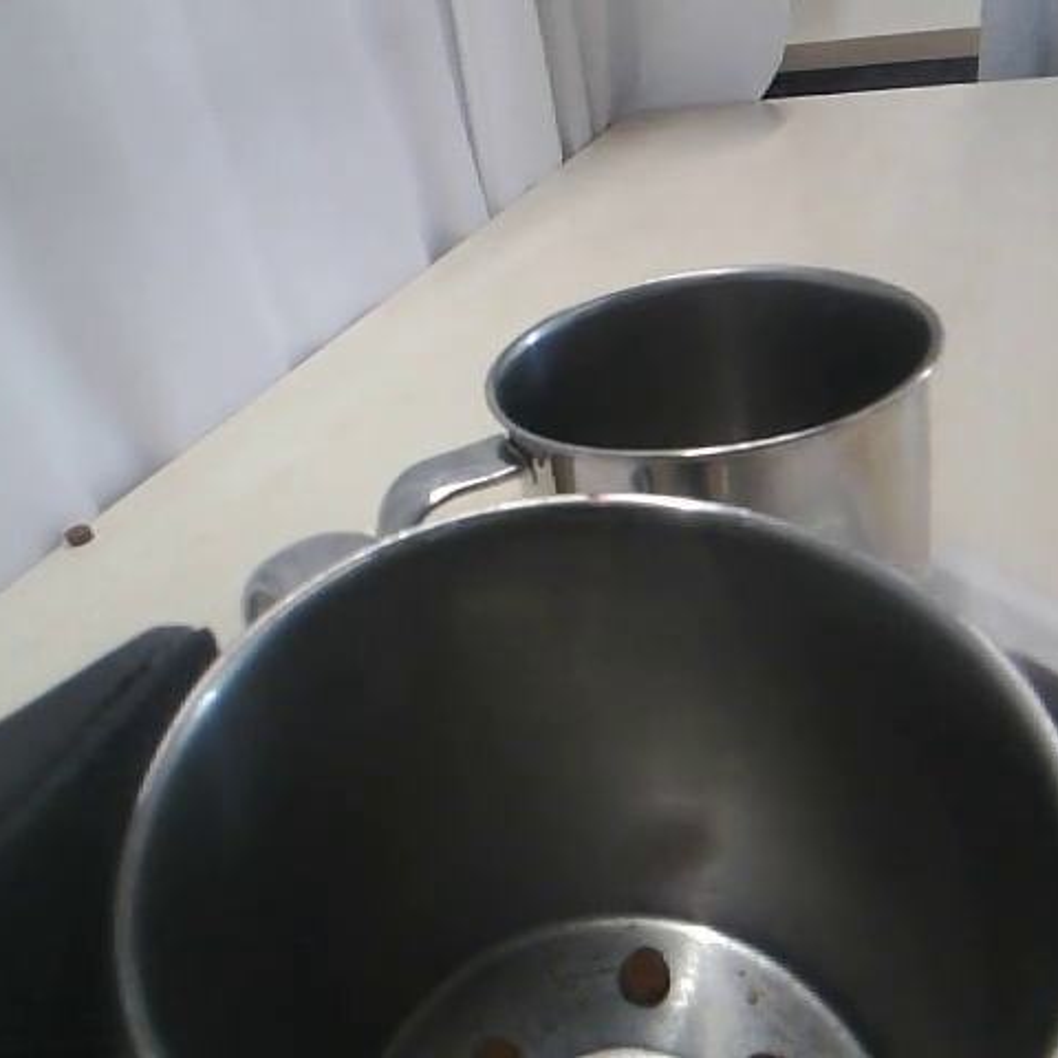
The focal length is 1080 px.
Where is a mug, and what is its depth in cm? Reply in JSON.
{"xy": [759, 386], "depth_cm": 23.9}
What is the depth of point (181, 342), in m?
0.399
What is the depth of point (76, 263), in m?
0.356
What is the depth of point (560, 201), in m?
0.619
